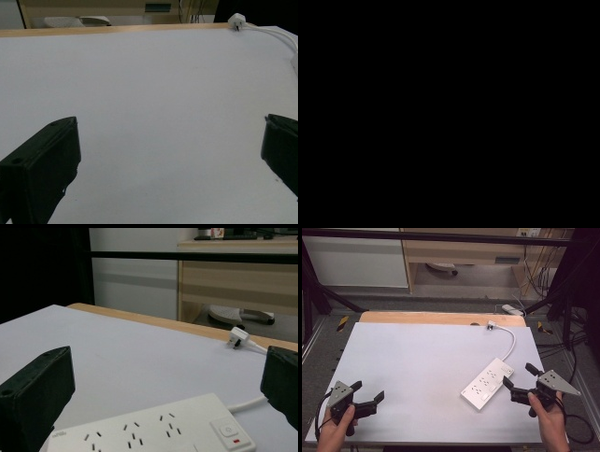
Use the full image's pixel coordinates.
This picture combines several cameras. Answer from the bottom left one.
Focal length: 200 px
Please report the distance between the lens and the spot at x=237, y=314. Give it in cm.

184.7 centimetres

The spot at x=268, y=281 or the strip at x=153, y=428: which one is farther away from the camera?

the spot at x=268, y=281

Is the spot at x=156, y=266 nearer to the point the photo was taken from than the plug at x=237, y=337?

nope

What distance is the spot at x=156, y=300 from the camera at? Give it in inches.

66.0 inches

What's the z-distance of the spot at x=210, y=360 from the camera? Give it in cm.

38.2 centimetres

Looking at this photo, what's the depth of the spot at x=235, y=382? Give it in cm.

32.6 centimetres

